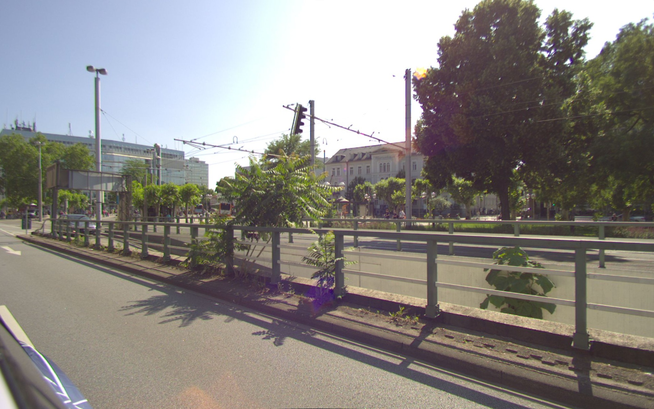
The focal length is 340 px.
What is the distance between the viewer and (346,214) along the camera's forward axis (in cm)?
1078

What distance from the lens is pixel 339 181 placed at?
6.84m

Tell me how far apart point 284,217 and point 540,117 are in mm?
16859

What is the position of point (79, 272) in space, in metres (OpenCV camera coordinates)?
(-5.74, 1.60, 8.05)

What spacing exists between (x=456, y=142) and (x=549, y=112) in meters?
4.86

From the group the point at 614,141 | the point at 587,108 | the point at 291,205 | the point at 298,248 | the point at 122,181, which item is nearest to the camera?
the point at 291,205

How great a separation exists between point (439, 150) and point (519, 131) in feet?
17.6

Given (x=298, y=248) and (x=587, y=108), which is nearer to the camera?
(x=298, y=248)

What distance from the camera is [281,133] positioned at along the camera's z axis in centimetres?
6295

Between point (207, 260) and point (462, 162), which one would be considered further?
point (462, 162)

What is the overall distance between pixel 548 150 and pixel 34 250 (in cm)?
2368

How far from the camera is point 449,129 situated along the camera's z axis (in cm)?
2166

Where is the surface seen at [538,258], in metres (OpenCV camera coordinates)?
(4.50, 1.11, 7.04)

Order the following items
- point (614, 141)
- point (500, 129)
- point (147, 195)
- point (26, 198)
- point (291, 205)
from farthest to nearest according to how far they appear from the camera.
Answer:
1. point (26, 198)
2. point (147, 195)
3. point (614, 141)
4. point (500, 129)
5. point (291, 205)

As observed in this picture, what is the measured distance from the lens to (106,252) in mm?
11212

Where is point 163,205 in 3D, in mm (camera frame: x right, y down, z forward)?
(-21609, 197, 46283)

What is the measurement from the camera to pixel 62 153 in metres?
73.4

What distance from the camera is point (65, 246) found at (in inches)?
540

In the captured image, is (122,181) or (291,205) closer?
(291,205)

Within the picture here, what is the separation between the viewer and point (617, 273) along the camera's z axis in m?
6.32

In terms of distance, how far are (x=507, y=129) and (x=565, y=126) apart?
274 cm

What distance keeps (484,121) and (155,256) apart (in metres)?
17.6

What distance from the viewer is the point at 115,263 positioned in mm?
9681
